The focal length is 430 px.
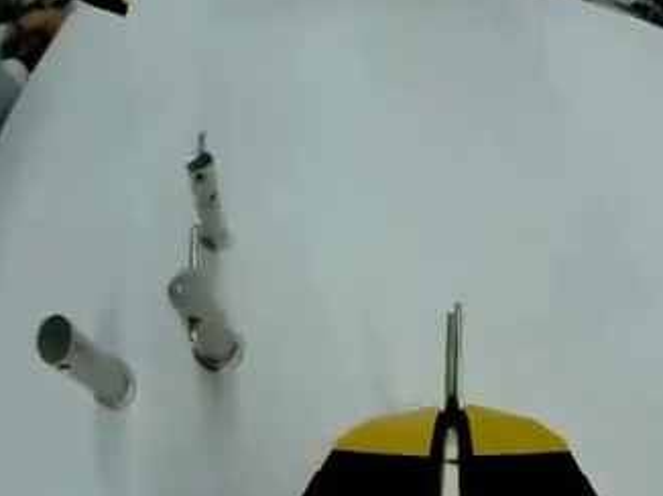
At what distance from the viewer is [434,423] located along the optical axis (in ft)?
0.320

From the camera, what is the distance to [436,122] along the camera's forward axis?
312 mm

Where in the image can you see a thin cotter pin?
[454, 344]

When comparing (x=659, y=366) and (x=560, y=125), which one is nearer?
(x=659, y=366)

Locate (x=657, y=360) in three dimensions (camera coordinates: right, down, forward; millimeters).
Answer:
(211, 82, 220)

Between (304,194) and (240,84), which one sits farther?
(240,84)

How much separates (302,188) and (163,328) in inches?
4.66

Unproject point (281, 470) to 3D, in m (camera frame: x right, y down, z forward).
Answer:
(-0.028, 0.103, 0.182)

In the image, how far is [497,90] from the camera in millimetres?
347

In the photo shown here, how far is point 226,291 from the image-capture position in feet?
0.742

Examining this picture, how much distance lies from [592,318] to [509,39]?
326 millimetres

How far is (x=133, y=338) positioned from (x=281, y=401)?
3.30 inches

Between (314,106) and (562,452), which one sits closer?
(562,452)

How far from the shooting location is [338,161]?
0.919 ft

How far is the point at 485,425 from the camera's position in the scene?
9.5 centimetres

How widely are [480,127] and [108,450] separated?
333 mm

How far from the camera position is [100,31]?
0.338 meters

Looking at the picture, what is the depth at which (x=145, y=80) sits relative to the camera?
1.000 ft
